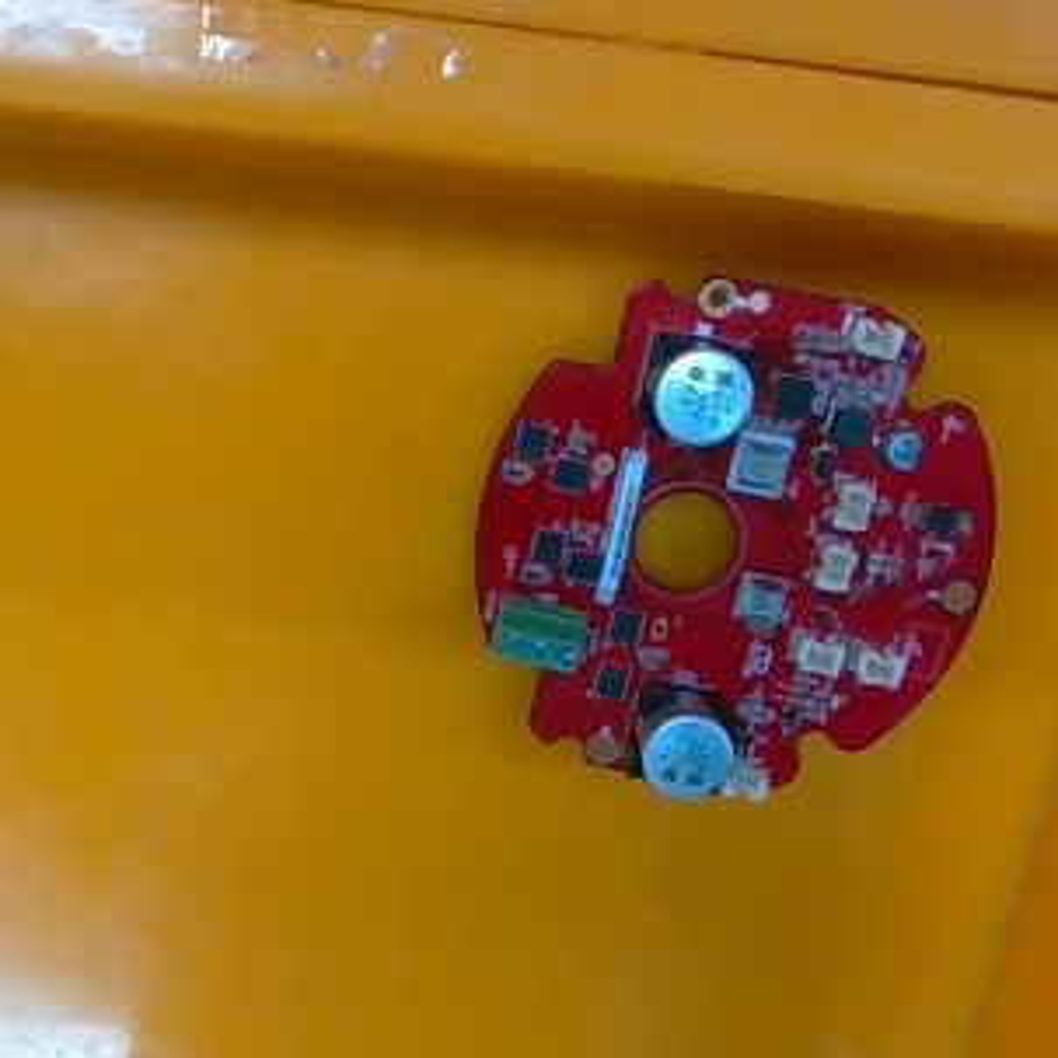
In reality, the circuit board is 9.1 cm wide.
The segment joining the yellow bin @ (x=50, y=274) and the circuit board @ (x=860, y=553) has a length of 14.9 cm.
